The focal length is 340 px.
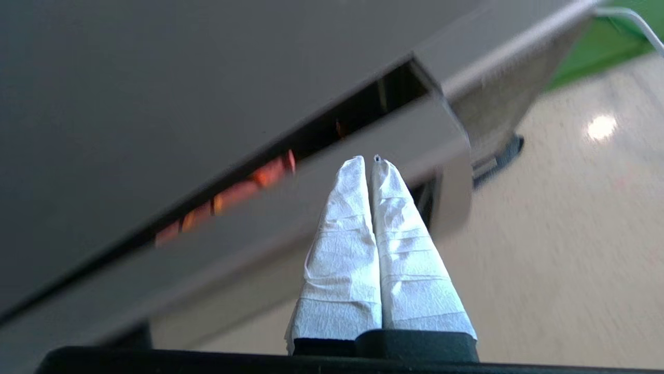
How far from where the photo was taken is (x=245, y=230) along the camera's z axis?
0.606 feet

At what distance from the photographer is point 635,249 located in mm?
371

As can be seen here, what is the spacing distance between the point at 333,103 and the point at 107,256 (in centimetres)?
16.6

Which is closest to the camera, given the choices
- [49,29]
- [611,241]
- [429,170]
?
[429,170]

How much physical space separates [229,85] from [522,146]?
37.3cm

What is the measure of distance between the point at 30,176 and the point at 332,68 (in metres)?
0.23

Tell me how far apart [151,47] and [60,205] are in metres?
0.12

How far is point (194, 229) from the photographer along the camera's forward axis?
0.19m

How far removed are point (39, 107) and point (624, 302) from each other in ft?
1.92

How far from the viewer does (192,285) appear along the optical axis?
18.8 centimetres

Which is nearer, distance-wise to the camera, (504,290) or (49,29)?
(49,29)

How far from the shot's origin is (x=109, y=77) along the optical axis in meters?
0.24

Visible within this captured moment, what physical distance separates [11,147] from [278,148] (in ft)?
0.70

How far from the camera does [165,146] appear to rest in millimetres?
209

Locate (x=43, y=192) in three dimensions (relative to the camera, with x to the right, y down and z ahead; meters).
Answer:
(-0.198, 0.003, 0.225)

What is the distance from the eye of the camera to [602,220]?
38.4cm

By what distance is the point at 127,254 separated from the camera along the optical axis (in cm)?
19.9

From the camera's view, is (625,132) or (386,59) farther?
(625,132)

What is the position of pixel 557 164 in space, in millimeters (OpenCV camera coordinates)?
(278, -31, 408)

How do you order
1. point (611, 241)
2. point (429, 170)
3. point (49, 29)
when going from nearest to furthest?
point (429, 170) → point (49, 29) → point (611, 241)

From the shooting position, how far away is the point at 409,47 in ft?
0.60

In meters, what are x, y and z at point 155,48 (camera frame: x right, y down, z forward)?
(-0.125, -0.099, 0.232)

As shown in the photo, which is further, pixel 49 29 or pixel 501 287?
pixel 501 287
